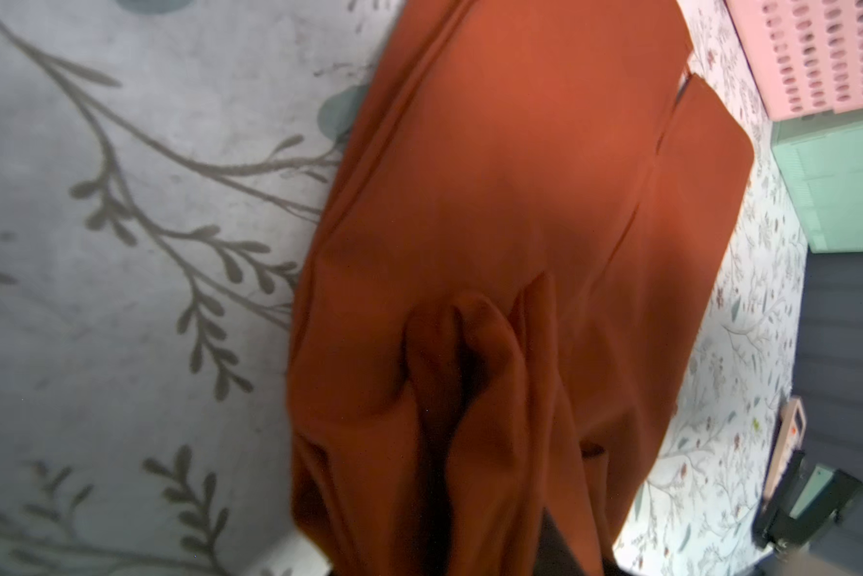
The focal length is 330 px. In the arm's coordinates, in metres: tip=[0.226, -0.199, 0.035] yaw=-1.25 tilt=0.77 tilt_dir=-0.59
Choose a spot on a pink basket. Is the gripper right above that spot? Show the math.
Pink basket: pixel (821, 47)
Where the gripper would land: (412, 448)
Offset right in the picture ≈ 0.354 m
Offset up in the picture ≈ 0.233 m
Picture right, in the arm's axes = (cos(yaw), sin(yaw)) = (cos(-1.25), sin(-1.25)) = (0.315, -0.949)
Picture up, in the arm's axes = (-sin(yaw), cos(yaw)) = (0.949, 0.315)
Move = offset right × picture right + offset up × picture up = 0.354 × (0.315, -0.949) + 0.233 × (0.949, 0.315) = (0.333, -0.263) m
Target = tip + move = (0.226, -0.199) + (0.333, -0.263) = (0.559, -0.462) m
Length of the move = √(0.333² + (-0.263)²) = 0.424 m
Lined up (within 0.02 m)? 0.424 ≥ 0.02, so no
